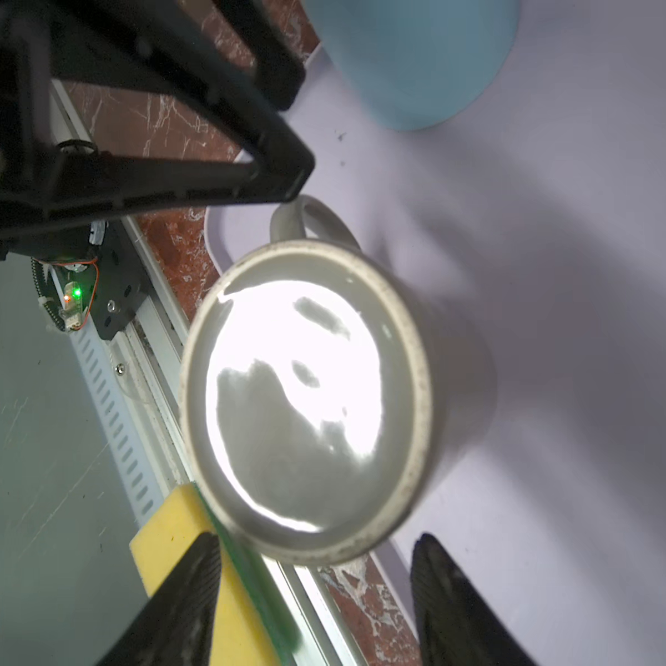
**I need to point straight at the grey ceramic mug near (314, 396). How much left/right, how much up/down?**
Needs 0.1 inches right and 1.4 inches up to point at the grey ceramic mug near (314, 396).

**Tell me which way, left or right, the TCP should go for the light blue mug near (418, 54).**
Right, I think.

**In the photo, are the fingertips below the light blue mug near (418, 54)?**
Yes.

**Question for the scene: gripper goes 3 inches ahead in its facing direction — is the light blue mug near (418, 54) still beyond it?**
Yes

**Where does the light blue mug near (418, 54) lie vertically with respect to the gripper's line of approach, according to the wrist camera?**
The light blue mug near (418, 54) is 4.5 inches up.

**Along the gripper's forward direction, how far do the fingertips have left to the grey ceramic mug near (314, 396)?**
Around 0.5 inches forward.

